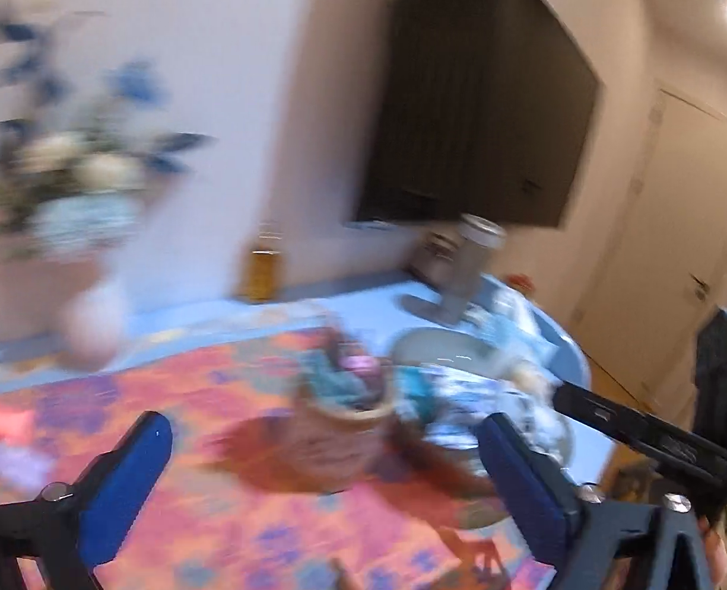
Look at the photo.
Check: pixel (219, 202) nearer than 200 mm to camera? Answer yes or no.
no
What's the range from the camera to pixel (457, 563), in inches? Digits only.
10.9
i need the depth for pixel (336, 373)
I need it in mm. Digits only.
291
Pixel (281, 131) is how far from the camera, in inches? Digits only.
18.7
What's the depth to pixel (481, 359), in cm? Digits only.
54.2
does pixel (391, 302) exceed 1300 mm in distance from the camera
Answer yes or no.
no
